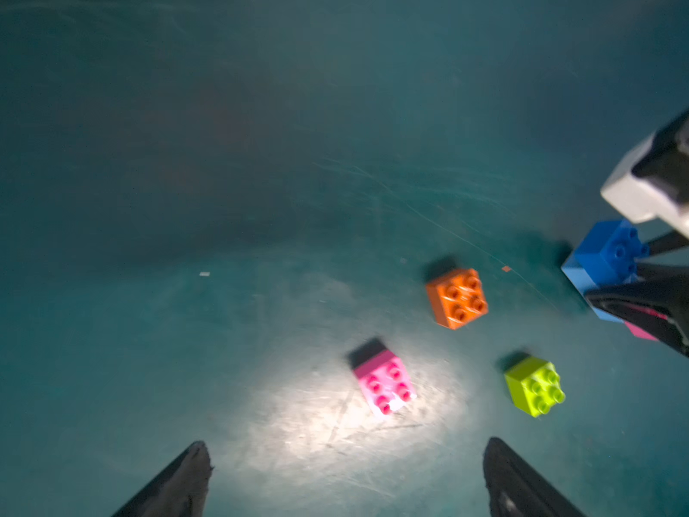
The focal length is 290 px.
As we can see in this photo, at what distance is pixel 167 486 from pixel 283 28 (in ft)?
0.722

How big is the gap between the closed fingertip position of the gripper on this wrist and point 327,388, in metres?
0.114

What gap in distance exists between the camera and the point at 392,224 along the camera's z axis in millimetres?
208

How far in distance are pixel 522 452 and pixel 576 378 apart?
0.079m

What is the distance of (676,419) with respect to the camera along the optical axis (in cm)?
28.7

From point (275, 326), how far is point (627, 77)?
34.6 cm

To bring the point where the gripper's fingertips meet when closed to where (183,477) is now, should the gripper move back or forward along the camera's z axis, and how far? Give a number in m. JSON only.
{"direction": "back", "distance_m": 0.018}

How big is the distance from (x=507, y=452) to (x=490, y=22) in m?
0.262

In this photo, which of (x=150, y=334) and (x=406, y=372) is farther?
(x=406, y=372)

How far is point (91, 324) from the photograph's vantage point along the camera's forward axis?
0.169m

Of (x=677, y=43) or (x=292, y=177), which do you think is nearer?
(x=292, y=177)

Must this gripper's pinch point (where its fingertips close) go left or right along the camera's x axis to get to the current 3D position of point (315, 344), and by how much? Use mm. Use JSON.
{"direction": "left", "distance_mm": 21}

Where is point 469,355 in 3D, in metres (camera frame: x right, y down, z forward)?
(0.100, 0.073, 0.227)

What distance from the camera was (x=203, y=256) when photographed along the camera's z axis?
0.593 feet

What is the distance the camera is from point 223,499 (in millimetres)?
189

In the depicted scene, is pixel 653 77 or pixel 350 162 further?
pixel 653 77

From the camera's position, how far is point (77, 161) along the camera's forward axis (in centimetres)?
16.5

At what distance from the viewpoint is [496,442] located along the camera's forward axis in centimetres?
8.5

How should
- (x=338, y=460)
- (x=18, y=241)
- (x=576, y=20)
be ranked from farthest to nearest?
(x=576, y=20)
(x=338, y=460)
(x=18, y=241)

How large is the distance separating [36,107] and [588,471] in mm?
490

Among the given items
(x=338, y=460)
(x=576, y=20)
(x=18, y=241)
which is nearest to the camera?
(x=18, y=241)

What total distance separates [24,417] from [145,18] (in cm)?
22.3

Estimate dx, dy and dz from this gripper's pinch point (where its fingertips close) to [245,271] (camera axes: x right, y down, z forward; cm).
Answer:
(-6.5, -4.6, 9.4)

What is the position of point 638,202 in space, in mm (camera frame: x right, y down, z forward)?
(152, -27, 148)

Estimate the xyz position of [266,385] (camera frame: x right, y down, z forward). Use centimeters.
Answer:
(-5.2, 8.1, 19.2)

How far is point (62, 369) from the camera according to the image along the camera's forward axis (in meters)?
0.166

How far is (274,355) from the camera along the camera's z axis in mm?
193
